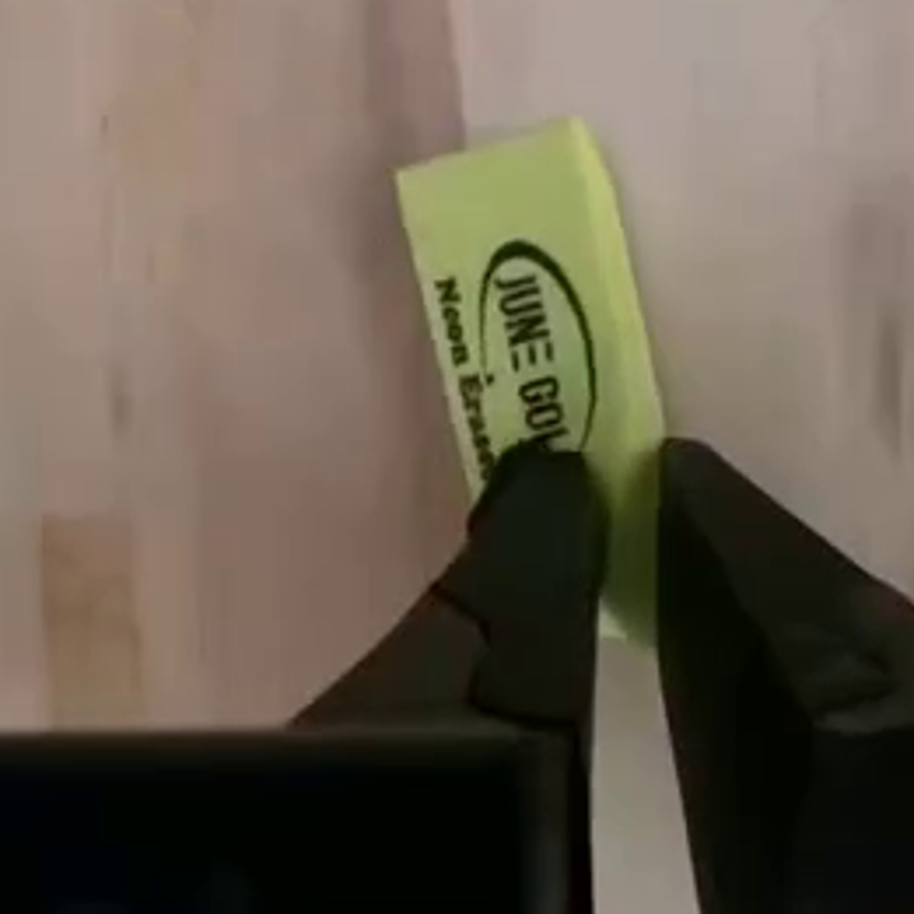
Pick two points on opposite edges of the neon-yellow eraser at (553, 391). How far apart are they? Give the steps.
True size ≈ 2.0 cm
Endpoints: (449, 418), (653, 367)
Size in pixels = sqrt((653 - 449)^2 + (418 - 367)^2) = 210 px
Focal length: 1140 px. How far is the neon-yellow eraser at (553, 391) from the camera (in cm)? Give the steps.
Distance from the camera = focal length * true size / size in pixels = 1140 * 2.0 / 210 = 10.9 cm
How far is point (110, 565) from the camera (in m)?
0.131
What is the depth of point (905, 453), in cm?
10.9
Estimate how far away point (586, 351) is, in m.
0.107
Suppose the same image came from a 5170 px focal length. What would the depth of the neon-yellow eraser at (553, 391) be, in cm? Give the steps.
Distance from the camera = focal length * true size / size in pixels = 5170 * 2.0 / 210 = 49.2 cm
